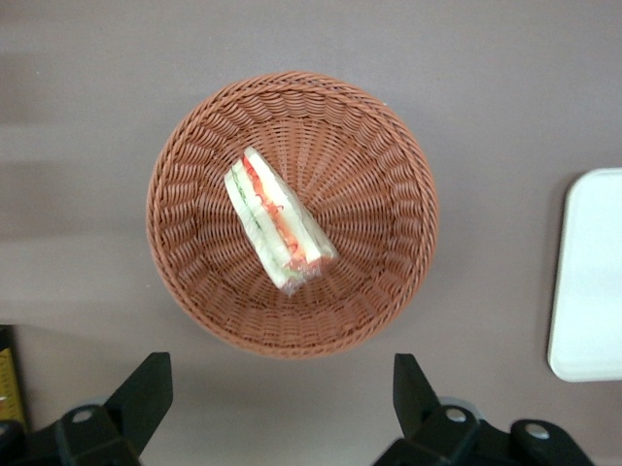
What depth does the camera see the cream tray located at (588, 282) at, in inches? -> 17.8 inches
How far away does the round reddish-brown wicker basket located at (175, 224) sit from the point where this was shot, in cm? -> 39.6 centimetres
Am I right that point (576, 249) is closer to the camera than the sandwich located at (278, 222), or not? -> no
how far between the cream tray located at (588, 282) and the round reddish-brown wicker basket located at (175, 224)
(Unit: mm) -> 486 millimetres
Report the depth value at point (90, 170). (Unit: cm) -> 41.7 centimetres
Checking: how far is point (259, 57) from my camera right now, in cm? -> 39.2 centimetres
